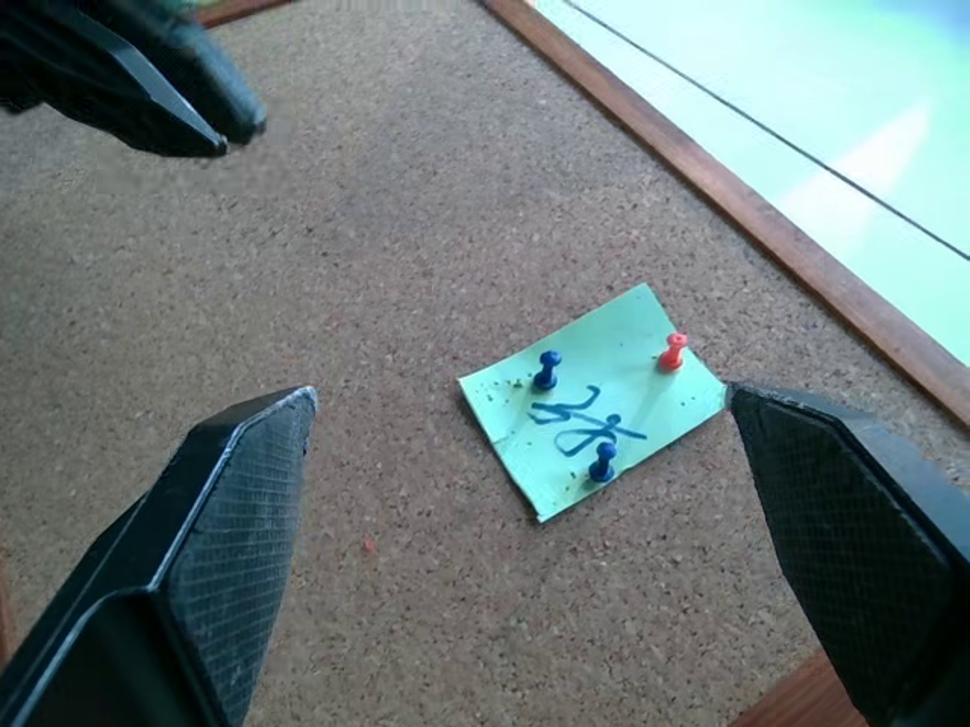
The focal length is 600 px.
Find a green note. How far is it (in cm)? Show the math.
Location: (614, 397)
Opposite edges: (497, 453), (657, 360)
Apparent size = √((657 − 497)² + (453 − 360)²) = 185 px
True size ≈ 6.2 cm
Depth = focal length × true size ÷ apparent size = 600 × 6.2 ÷ 185 = 20.1 cm
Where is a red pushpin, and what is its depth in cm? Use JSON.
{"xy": [672, 359], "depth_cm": 19.5}
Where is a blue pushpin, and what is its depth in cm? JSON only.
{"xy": [550, 359], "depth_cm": 19.1}
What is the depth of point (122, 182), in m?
0.250
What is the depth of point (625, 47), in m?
0.291
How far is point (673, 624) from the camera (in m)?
0.158
